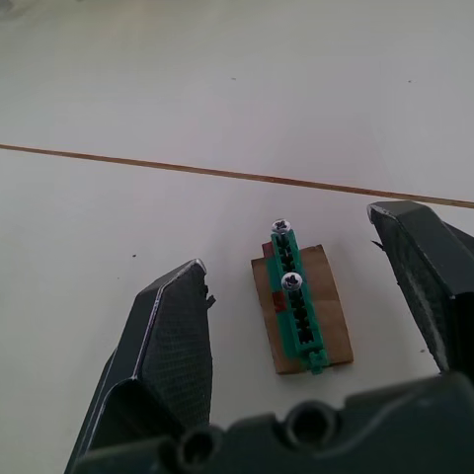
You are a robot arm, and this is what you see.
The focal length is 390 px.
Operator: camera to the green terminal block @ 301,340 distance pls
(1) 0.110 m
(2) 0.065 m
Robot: (1) 0.110 m
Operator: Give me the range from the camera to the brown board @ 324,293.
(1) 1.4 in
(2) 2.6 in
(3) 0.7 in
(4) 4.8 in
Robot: (4) 4.8 in
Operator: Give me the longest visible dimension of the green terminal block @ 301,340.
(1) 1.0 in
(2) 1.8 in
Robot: (2) 1.8 in
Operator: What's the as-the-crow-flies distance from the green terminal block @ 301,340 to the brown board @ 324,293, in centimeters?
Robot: 1.8 cm
